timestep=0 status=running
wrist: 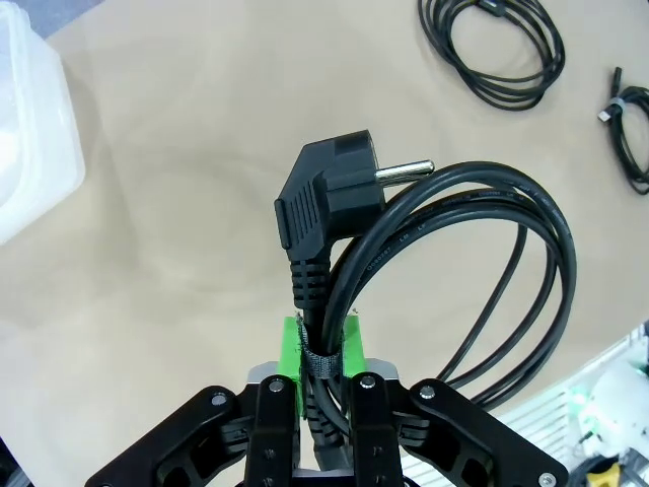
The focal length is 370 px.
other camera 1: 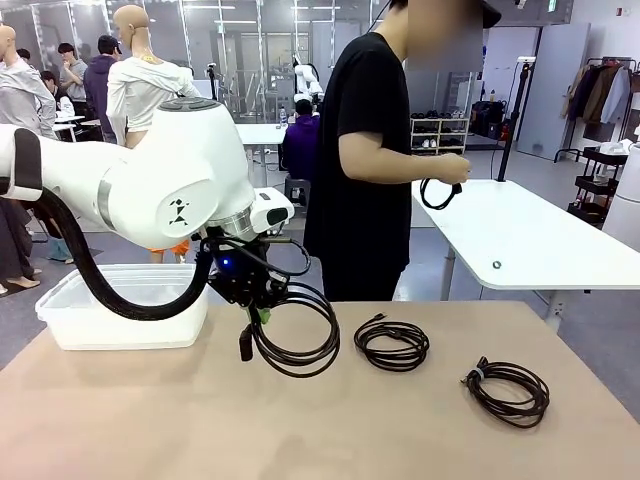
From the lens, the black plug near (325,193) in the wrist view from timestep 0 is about 4.7 inches away.
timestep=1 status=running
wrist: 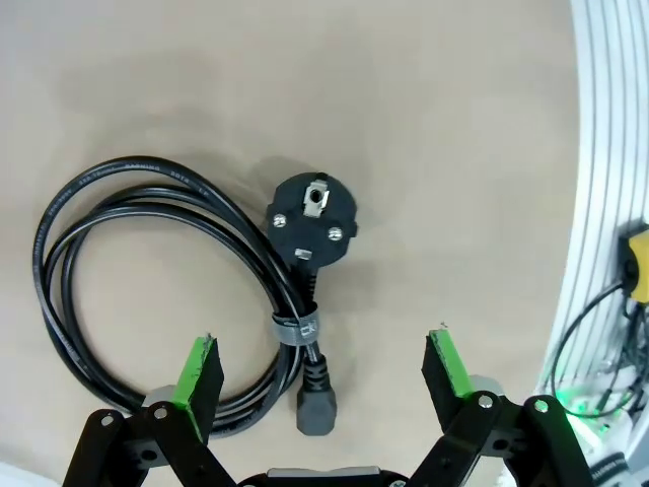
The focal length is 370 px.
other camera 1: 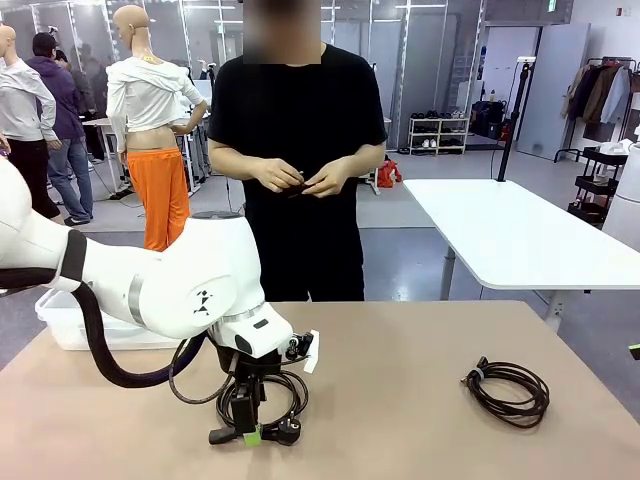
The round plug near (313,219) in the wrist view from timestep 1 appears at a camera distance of 5.3 inches.
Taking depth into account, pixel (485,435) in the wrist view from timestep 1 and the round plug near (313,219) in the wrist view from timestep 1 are 3.6 inches apart.
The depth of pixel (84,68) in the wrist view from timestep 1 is 5.5 inches.
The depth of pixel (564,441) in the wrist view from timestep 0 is 21.9 inches.
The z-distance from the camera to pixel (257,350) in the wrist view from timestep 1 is 7.6 inches.
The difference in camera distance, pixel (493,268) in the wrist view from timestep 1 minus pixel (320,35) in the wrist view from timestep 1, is 1.7 inches.
